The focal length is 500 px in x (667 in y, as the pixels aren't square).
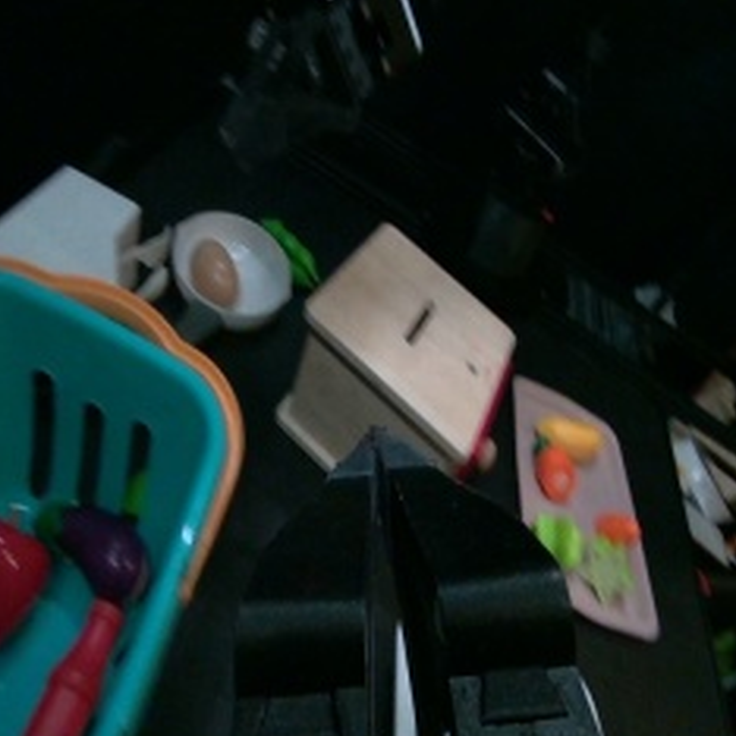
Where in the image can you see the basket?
(67, 445)

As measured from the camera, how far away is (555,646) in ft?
0.232

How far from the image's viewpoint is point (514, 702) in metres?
0.070

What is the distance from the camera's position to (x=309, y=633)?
69 mm

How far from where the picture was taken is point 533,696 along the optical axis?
0.230 ft

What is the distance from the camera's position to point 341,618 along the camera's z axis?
0.232ft

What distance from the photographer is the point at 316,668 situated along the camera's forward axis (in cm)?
6.9
